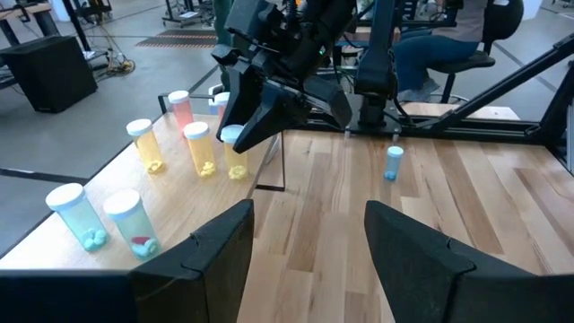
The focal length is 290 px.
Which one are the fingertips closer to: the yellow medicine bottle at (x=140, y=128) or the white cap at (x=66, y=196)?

The white cap

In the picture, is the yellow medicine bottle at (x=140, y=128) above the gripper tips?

Yes

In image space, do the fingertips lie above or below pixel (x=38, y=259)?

Above

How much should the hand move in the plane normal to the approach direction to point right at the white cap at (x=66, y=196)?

Left: 19.0 cm, then down: 4.8 cm

